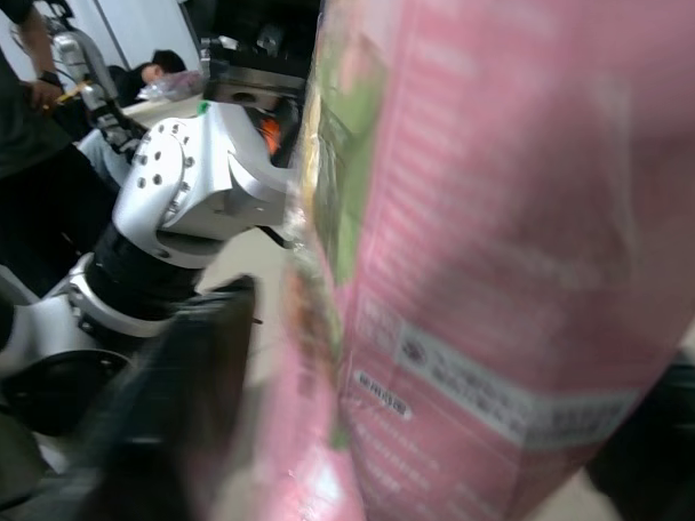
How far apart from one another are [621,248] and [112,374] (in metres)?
0.270

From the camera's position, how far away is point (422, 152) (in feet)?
0.189

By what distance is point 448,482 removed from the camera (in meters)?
0.062

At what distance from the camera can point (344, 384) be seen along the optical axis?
0.068m

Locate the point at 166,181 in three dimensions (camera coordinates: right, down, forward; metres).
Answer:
(-0.086, -0.038, 0.215)

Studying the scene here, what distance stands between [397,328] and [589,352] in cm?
2.4

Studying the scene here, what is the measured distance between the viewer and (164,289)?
9.61 inches

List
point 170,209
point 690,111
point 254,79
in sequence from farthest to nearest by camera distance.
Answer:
point 170,209
point 254,79
point 690,111

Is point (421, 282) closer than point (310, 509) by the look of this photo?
Yes

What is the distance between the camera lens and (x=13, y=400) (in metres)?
0.244

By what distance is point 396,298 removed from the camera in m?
0.063

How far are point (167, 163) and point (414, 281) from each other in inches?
7.41

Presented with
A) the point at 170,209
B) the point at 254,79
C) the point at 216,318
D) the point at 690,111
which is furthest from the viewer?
the point at 170,209

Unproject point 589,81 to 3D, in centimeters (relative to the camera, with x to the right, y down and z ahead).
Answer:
(2.5, -1.9, 4.7)

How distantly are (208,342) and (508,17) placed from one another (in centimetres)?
6.2

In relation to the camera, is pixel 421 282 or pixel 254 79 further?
pixel 254 79

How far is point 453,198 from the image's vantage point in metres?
0.056

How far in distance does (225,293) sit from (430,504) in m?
0.055

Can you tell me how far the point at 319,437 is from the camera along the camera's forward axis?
0.085 m

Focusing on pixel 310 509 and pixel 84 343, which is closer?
pixel 310 509

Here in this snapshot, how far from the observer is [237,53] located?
0.386 ft

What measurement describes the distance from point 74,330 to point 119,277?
0.145 ft

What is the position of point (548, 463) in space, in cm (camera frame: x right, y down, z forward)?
(2.8, 2.8, 6.2)
